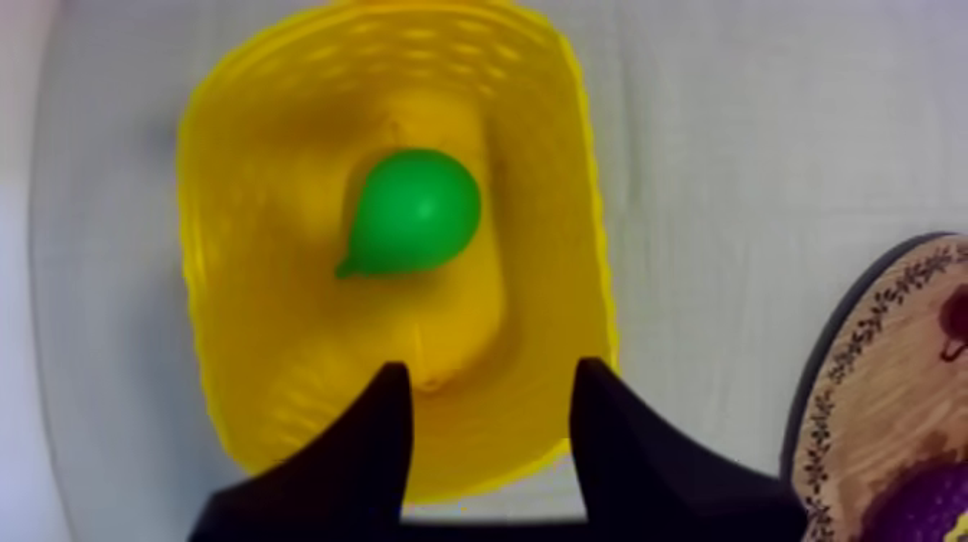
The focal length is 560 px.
The image puts the green pear at a depth of 11 inches.
Edge to edge, the green pear spans 3 inches.
From the lens, the yellow basket is about 10 inches away.
The 3D distance between the yellow basket at (216, 361) and the green pear at (409, 214) comes to 5 inches.
